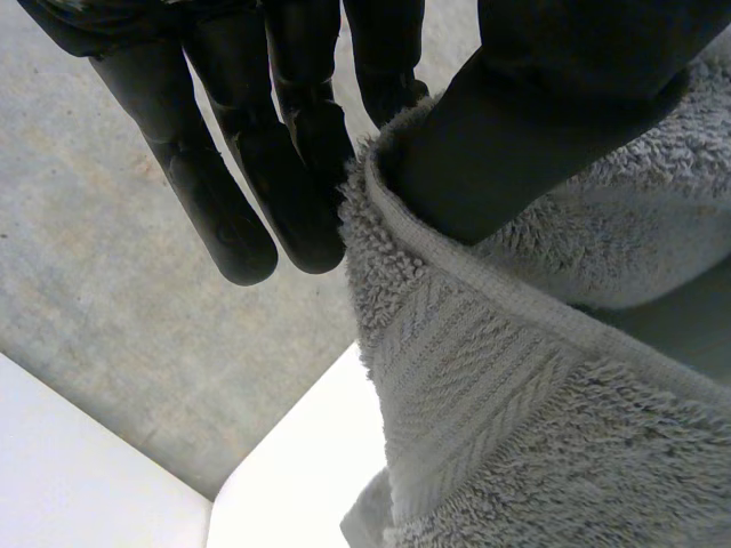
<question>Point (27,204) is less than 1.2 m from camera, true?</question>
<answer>Yes.</answer>
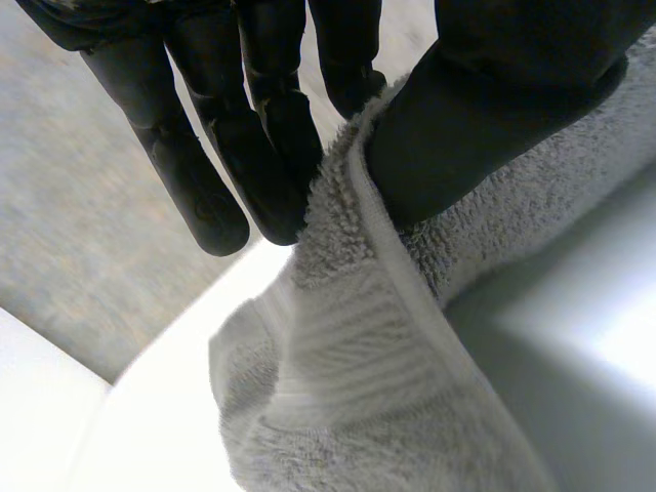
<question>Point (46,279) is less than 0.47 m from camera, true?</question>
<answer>No.</answer>
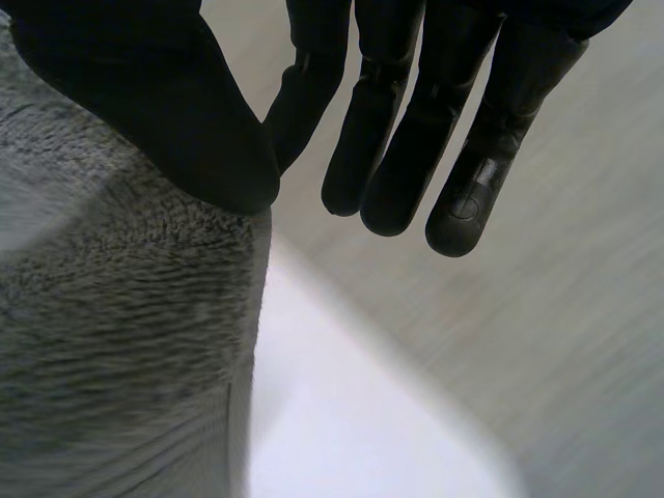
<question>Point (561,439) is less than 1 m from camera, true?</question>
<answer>Yes.</answer>
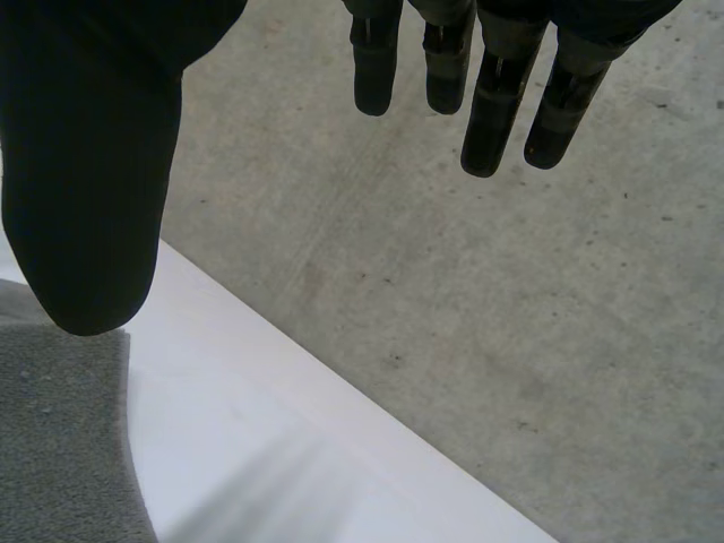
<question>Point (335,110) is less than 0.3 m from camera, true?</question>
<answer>No.</answer>
